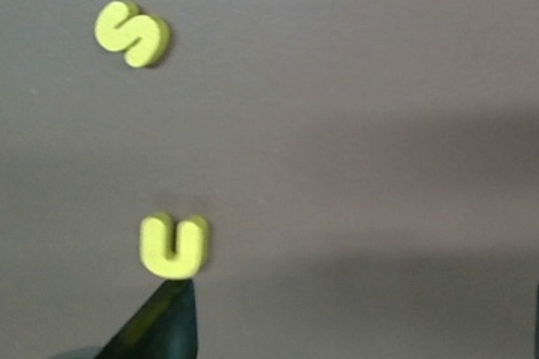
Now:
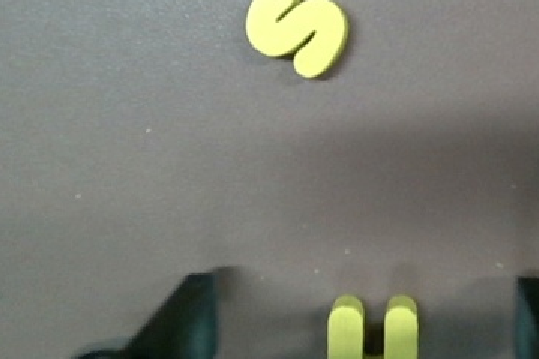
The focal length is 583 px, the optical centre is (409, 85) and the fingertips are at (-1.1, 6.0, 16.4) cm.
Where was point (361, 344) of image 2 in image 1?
[163, 243]
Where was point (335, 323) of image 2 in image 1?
[145, 229]
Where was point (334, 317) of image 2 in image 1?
[144, 225]
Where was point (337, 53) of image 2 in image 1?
[155, 52]
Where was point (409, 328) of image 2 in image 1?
[194, 233]
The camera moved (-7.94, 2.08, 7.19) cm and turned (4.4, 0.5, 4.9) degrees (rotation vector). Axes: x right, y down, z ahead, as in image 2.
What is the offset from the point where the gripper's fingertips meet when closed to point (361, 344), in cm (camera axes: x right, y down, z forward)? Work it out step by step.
Same point in image 1: (163, 243)
Lens distortion: small
Without the rotation = (163, 243) rotated by (-4.4, -0.5, -4.9) degrees = (167, 314)
Shift in x = 167 - 361 = -194 px
Pixels from centre = 167 - 409 = -242 px
Depth = (focal length * move right - pixels from centre * move ahead) / shift = (583 * (-7.94) - (-242) * 7.19) / (-194) = (-4629.02 - (-1739.98)) / (-194) = -2889.04 / (-194) = 14.9 cm
Right of the camera = (x - centre x) * depth / focal length = (361 - 409) * 14.9 / 583 = -1.2 cm
Down from the camera = (y - centre y) * depth / focal length = (344 - 85) * 14.9 / 583 = 6.6 cm
From the fingertips = (right, down, depth) - fingertips = (-1.2, 6.6, 14.9) - (-1.1, 6.0, 16.4) = (-0.1, 0.6, -1.5) cm
Between the fingers? yes
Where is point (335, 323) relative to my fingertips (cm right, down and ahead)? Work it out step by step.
Same point in image 1: (145, 229)
Lens distortion: small
Without the rotation = (145, 229) rotated by (-4.4, -0.5, -4.9) degrees = (148, 301)
Shift in x = 148 - 335 = -187 px
Pixels from centre = 148 - 409 = -261 px
Depth = (focal length * move right - pixels from centre * move ahead) / shift = (583 * (-7.94) - (-261) * 7.19) / (-187) = (-4629.02 - (-1876.59)) / (-187) = -2752.43 / (-187) = 14.7 cm
Right of the camera = (x - centre x) * depth / focal length = (335 - 409) * 14.7 / 583 = -1.9 cm
Down from the camera = (y - centre y) * depth / focal length = (323 - 85) * 14.7 / 583 = 6.0 cm
From the fingertips = (right, down, depth) - fingertips = (-1.9, 6.0, 14.7) - (-1.1, 6.0, 16.4) = (-0.8, 0.0, -1.7) cm
Between the fingers? yes
